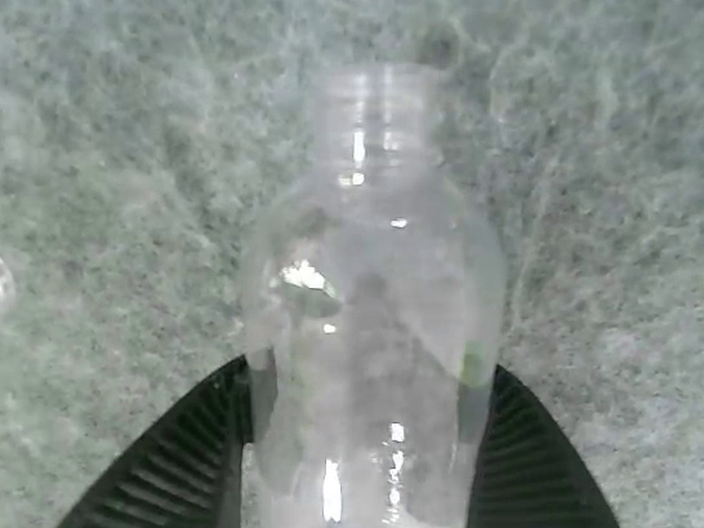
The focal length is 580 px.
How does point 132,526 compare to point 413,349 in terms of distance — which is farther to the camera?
point 413,349

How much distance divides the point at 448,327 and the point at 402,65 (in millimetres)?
53

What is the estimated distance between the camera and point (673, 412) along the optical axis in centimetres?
14.1

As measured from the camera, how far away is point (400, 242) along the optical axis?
0.114m

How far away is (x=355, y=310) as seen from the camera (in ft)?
0.395

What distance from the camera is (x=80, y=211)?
12.2cm

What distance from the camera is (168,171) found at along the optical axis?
0.386 ft

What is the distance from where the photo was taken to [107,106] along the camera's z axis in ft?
0.369

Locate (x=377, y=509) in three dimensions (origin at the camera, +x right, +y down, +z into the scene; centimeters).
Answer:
(0.6, 6.0, 14.2)

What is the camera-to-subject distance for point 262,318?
4.85 inches

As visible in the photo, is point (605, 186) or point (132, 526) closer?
point (132, 526)

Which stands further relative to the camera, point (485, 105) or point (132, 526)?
point (485, 105)

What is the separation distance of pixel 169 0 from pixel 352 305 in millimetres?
66

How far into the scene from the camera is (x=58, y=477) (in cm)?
15.3

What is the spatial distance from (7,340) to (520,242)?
119 millimetres

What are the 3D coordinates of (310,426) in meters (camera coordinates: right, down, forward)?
(-0.010, 0.037, 0.133)

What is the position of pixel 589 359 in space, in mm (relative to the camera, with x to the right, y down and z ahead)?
(54, 22, 135)

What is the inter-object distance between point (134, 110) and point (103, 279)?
0.127ft

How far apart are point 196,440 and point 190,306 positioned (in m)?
0.039

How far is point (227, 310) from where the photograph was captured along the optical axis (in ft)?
0.426
